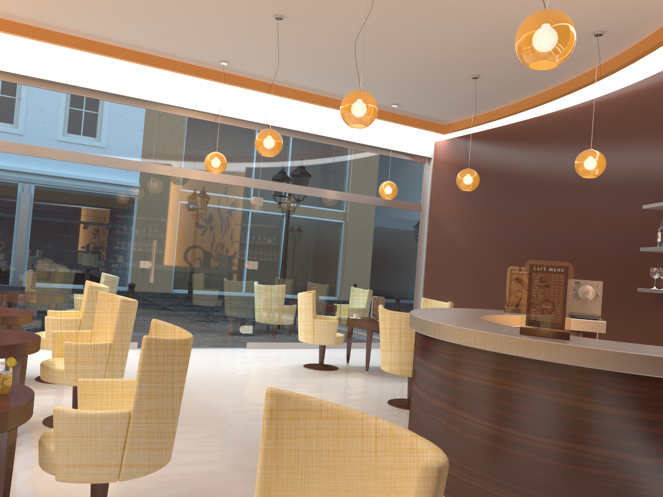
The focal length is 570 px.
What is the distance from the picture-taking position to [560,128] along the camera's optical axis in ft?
26.1

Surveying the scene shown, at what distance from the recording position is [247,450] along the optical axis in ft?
13.7

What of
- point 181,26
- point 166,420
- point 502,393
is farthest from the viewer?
point 181,26

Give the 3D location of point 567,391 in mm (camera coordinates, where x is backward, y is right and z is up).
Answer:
(-2871, 1180, -717)

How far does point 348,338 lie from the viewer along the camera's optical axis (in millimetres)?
8092

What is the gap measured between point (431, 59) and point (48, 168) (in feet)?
16.8

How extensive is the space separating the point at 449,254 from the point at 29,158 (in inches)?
259

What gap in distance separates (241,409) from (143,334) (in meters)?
3.39

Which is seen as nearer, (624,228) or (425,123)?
(624,228)

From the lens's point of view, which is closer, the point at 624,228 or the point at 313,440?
the point at 313,440

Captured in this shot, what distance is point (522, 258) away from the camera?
8.44 m

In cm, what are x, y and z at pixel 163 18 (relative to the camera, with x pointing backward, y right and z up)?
(-641, -188, 257)

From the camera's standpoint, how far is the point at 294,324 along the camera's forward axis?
30.5 ft

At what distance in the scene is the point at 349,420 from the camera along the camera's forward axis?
1.63 metres

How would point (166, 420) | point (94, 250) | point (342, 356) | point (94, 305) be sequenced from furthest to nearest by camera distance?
1. point (342, 356)
2. point (94, 250)
3. point (94, 305)
4. point (166, 420)

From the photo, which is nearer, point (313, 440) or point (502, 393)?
point (313, 440)

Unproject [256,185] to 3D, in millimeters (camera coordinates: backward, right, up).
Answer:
(-8932, -1173, 982)

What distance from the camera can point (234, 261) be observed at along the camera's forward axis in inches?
346

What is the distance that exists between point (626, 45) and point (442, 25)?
202 centimetres

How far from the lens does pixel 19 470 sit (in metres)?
3.50

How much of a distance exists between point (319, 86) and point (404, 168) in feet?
8.53

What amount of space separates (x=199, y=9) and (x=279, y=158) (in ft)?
10.7

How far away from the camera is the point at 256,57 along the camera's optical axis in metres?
7.44
